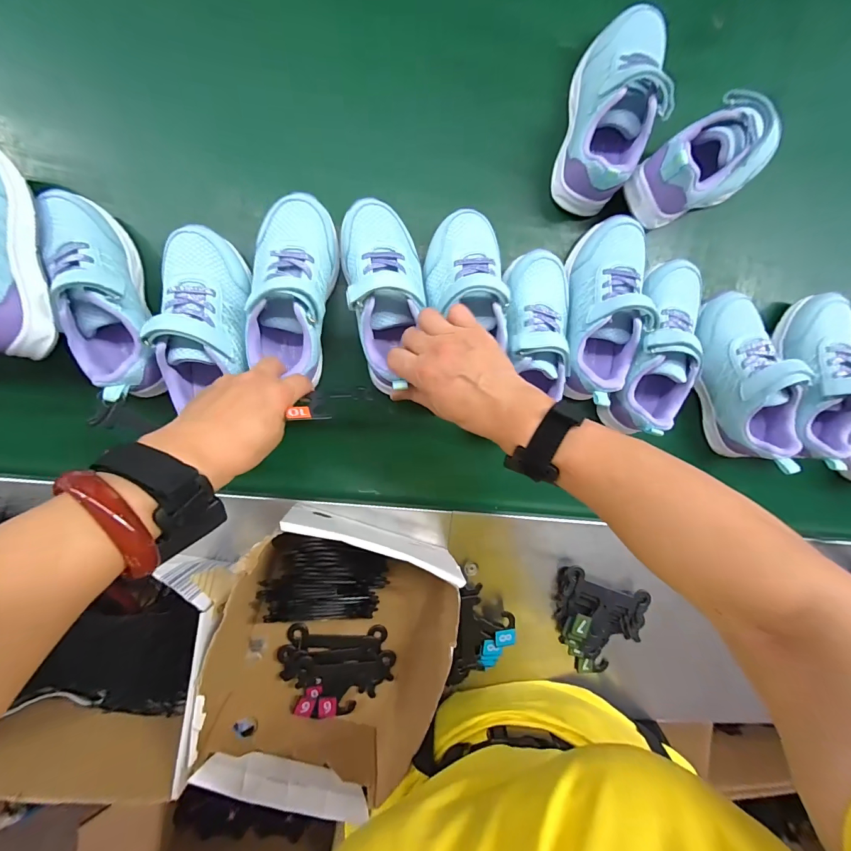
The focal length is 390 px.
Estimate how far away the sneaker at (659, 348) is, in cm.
41.0
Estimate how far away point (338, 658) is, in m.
0.330
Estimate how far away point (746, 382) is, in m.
0.393
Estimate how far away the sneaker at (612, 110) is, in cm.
38.3
